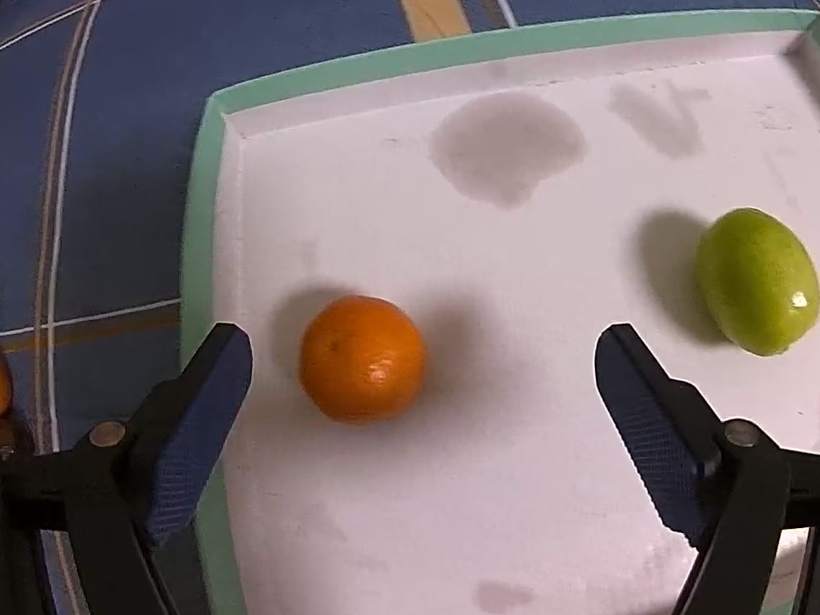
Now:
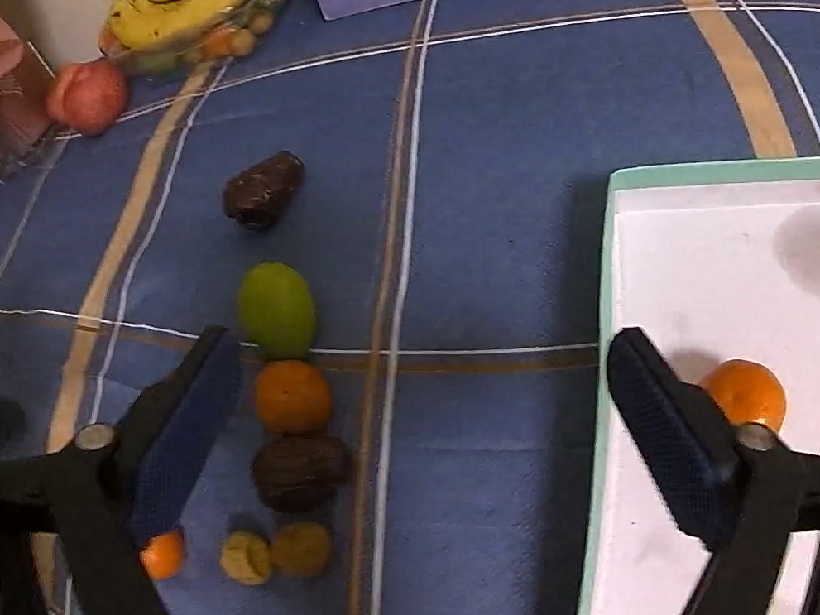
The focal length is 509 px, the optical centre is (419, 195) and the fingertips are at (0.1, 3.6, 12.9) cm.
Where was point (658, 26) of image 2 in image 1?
out of view
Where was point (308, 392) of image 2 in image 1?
out of view
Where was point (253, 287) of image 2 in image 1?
out of view
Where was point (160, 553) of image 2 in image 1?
out of view
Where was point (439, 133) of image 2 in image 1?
[95, 88]
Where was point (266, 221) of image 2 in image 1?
out of view
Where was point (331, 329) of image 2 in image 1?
[5, 310]
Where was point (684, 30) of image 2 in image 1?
out of view
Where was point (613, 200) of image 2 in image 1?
[221, 125]
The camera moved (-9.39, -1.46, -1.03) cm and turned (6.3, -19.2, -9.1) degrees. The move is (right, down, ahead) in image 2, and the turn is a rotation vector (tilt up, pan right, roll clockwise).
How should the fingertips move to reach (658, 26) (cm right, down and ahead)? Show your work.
Same point in image 1: out of view, so can't triangulate
Depth ~ 29.2 cm
Right of the camera ~ 15.5 cm
Down from the camera ~ -10.9 cm
From the fingertips = (right, down, depth) - fingertips = (15.5, -10.9, 29.2) - (0.1, 3.6, 12.9) = (15.4, -14.5, 16.3) cm
If I closed now, would that point be between the fingertips? no
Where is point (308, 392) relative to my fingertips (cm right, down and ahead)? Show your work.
Same point in image 1: out of view, so can't triangulate
Depth ~ 20.2 cm
Right of the camera ~ -4.8 cm
Down from the camera ~ 8.4 cm
From the fingertips = (right, down, depth) - fingertips = (-4.8, 8.4, 20.2) - (0.1, 3.6, 12.9) = (-4.9, 4.8, 7.3) cm
If I closed now, would that point be between the fingertips? no
